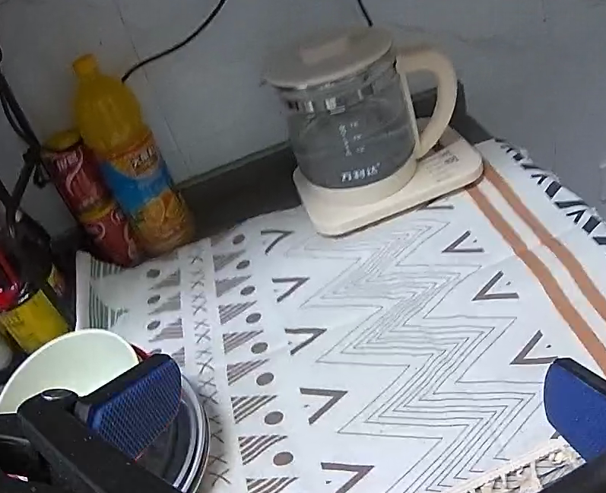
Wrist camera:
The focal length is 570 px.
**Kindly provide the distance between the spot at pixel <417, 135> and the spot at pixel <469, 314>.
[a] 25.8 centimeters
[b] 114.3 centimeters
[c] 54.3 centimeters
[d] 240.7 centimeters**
[a] 25.8 centimeters

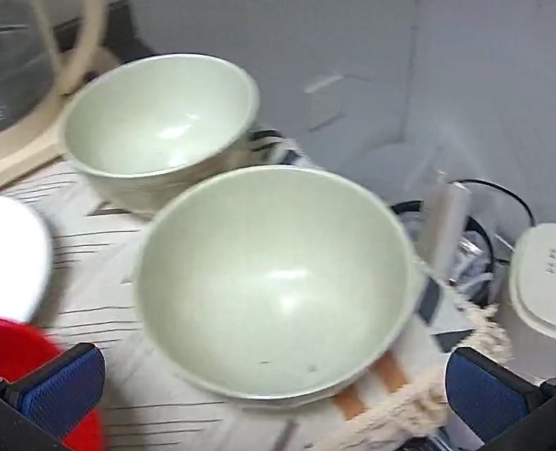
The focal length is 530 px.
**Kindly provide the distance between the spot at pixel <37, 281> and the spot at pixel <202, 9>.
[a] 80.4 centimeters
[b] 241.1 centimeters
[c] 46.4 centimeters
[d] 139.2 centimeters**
[c] 46.4 centimeters

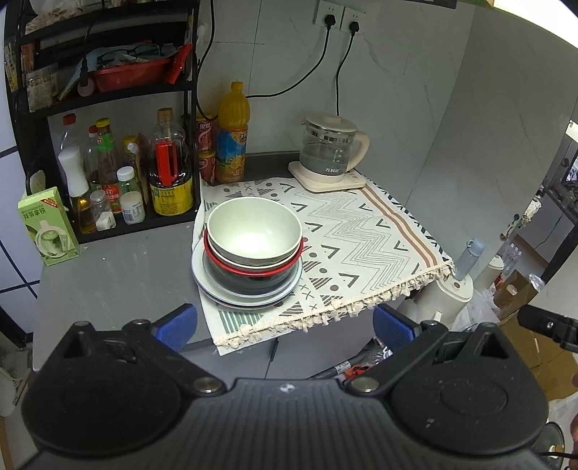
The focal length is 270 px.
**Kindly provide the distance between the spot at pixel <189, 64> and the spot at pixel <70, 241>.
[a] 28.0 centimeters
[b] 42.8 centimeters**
[b] 42.8 centimeters

